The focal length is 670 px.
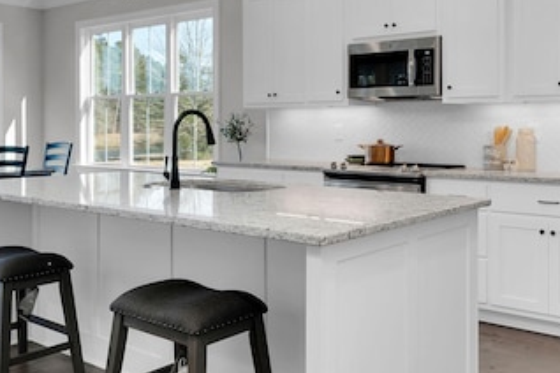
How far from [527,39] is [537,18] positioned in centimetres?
15

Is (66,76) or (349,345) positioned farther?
(66,76)

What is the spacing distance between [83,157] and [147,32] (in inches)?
67.5

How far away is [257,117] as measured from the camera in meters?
6.04

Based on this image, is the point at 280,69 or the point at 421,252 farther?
the point at 280,69

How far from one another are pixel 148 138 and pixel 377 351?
539 cm

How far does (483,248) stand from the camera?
4072mm

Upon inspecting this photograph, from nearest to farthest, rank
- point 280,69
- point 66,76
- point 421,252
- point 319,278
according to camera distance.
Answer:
point 319,278 → point 421,252 → point 280,69 → point 66,76

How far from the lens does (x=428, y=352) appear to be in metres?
2.48

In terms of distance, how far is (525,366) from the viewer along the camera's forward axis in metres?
3.45

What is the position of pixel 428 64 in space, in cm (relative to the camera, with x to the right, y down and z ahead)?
(103, -84, 449)

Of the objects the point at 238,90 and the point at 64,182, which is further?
the point at 238,90

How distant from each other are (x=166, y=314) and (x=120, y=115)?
5.51 meters

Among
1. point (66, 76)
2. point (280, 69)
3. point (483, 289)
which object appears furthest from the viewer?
point (66, 76)

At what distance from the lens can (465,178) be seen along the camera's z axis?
4.10 metres

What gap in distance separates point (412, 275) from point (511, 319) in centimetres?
204

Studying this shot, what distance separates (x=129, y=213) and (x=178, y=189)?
2.38ft

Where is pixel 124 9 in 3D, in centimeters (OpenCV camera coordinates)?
(-170, -195, 725)

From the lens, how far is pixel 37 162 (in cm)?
842

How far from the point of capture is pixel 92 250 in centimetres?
343

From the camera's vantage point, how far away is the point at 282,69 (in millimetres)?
5439

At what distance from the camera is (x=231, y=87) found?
20.4 feet

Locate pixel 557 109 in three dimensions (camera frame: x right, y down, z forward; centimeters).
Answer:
(184, -51, 429)
